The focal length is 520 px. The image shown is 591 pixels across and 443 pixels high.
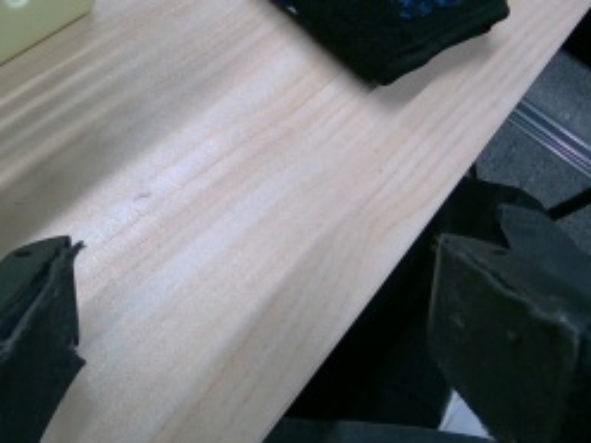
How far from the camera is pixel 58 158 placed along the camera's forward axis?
12.1 cm

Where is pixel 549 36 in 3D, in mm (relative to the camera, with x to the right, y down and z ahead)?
(96, -71, 216)

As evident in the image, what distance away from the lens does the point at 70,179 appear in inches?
4.70

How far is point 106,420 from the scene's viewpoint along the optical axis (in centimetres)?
9.7

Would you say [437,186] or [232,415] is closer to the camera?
[232,415]

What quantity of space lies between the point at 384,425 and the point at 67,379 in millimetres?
139

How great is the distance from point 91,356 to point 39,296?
0.036m

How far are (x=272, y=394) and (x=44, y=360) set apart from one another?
5.4 cm

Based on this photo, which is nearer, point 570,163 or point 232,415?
point 232,415

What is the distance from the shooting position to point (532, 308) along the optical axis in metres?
0.074

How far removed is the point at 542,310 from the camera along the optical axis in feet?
0.241

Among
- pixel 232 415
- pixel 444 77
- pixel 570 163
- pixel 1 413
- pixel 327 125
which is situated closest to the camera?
pixel 1 413

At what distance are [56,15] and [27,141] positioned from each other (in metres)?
0.038

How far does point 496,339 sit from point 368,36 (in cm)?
11.3

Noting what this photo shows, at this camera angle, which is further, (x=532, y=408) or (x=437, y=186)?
(x=437, y=186)

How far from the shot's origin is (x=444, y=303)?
3.79 inches

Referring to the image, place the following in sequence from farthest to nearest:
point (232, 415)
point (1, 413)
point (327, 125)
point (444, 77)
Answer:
point (444, 77) → point (327, 125) → point (232, 415) → point (1, 413)

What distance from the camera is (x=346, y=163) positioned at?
0.498 feet

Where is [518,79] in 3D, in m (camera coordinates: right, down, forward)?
(0.077, -0.050, 0.197)

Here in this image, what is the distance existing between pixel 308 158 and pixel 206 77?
1.52 inches

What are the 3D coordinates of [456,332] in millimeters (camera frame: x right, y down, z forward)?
(27, 19, 93)

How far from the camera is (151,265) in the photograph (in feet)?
0.381

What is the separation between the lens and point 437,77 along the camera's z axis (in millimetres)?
184
